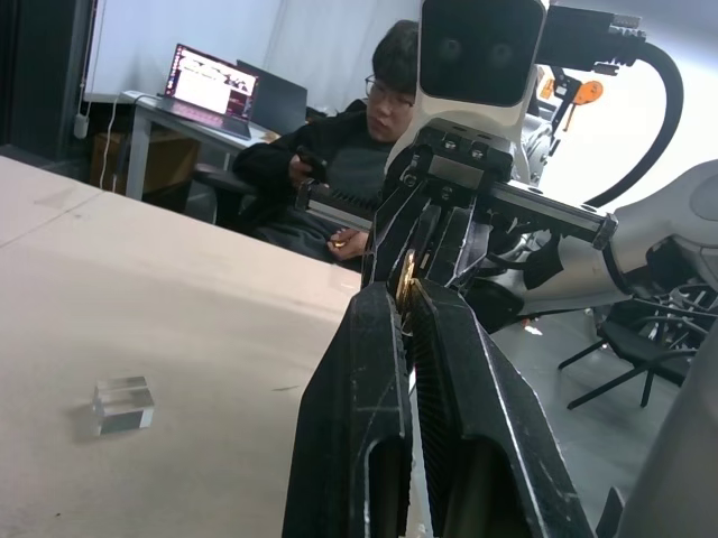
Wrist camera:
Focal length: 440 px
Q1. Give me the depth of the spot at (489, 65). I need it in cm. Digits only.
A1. 14.6

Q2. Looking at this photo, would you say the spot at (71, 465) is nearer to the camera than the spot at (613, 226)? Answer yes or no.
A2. no

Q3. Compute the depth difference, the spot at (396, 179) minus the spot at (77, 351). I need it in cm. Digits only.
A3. -14.5

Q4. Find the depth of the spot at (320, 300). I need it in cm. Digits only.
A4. 53.0

